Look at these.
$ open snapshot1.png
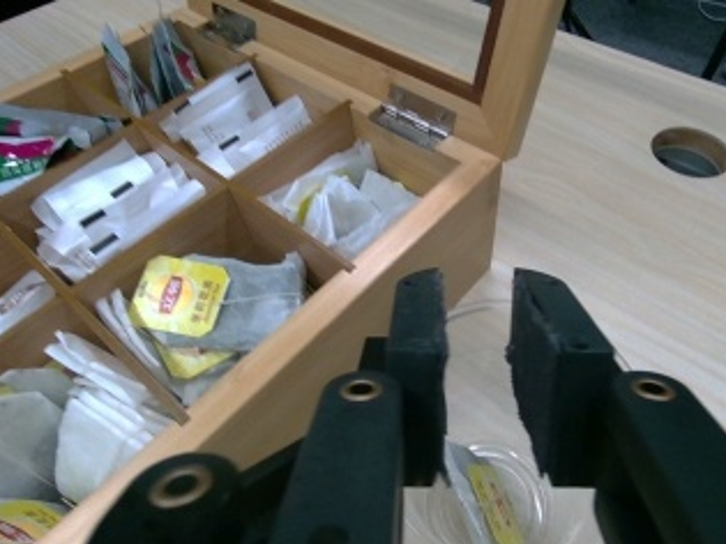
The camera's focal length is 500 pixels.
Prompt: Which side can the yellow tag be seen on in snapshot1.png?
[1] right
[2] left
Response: [2] left

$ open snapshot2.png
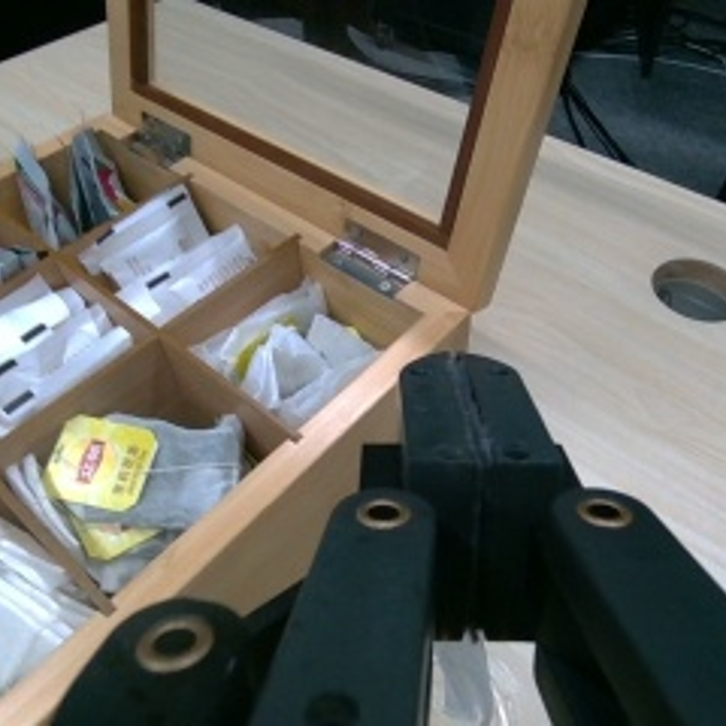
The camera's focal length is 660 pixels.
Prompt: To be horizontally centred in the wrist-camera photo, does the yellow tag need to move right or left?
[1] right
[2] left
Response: [1] right

